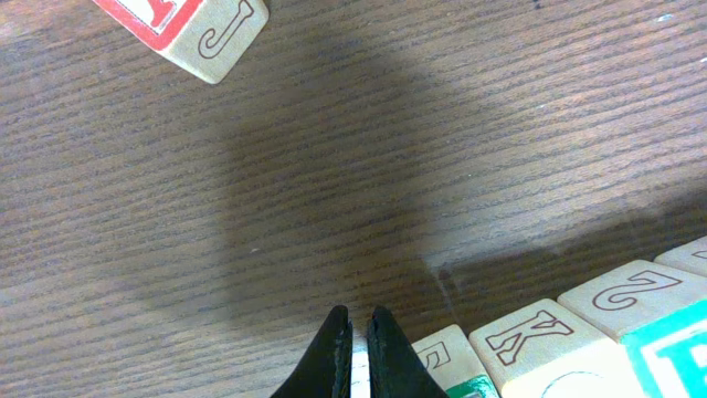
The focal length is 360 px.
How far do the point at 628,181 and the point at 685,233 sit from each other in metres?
0.024

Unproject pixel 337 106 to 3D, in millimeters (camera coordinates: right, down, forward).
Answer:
(-6, -29, 112)

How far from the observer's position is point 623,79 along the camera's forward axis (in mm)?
108

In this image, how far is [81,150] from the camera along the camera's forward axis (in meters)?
0.116

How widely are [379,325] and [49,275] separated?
114mm

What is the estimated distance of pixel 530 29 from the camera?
0.357ft

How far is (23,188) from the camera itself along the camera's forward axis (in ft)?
0.386

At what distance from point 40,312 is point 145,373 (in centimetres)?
4.1

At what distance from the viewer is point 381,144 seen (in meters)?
0.112

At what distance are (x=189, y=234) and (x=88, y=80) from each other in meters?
0.060

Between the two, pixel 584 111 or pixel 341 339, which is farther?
pixel 584 111

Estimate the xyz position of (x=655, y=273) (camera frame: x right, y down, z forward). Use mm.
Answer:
(84, 21, 99)

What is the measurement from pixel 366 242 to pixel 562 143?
0.224ft

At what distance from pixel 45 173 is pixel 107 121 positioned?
2.7 centimetres

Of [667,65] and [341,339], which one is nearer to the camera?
[341,339]

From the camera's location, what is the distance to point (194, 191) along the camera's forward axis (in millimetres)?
115

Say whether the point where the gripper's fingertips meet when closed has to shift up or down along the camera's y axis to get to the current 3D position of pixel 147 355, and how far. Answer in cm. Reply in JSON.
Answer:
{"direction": "down", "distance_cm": 1.8}

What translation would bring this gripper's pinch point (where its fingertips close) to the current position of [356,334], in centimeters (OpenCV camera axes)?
(0.1, 1.0, 2.1)

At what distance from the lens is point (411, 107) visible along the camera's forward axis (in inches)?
4.38

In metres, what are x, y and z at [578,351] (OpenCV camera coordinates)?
(0.052, 0.036, 0.084)

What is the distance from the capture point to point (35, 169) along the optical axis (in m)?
0.117

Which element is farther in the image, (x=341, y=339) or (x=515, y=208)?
(x=515, y=208)

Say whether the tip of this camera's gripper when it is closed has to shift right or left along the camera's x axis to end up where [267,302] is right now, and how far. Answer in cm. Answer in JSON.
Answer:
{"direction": "left", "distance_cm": 2.8}

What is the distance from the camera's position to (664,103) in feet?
0.355

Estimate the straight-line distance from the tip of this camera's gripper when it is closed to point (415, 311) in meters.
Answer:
0.028
